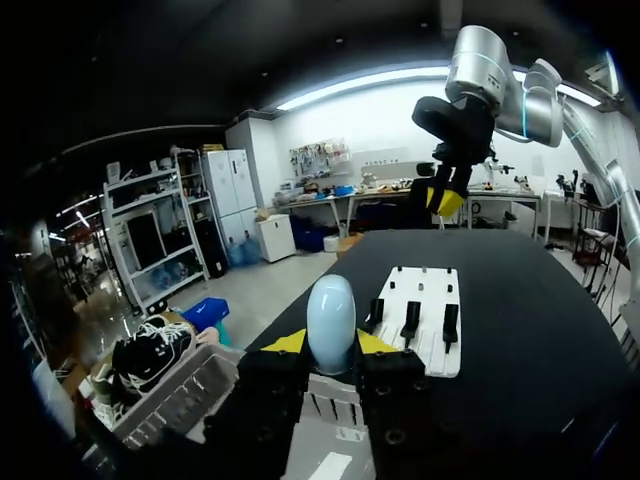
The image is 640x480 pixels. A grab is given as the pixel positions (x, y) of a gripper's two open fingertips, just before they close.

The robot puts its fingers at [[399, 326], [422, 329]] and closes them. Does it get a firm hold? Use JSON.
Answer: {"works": true}

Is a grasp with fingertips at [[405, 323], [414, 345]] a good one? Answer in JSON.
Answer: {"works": false, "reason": "finger_hits_object"}

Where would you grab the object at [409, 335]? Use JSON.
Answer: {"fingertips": [[397, 328], [424, 331]]}

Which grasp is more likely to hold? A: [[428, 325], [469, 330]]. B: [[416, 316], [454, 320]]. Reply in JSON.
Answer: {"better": "A", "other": "finger_hits_object"}

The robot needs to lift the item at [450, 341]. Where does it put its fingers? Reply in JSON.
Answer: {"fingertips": [[435, 332], [462, 333]]}

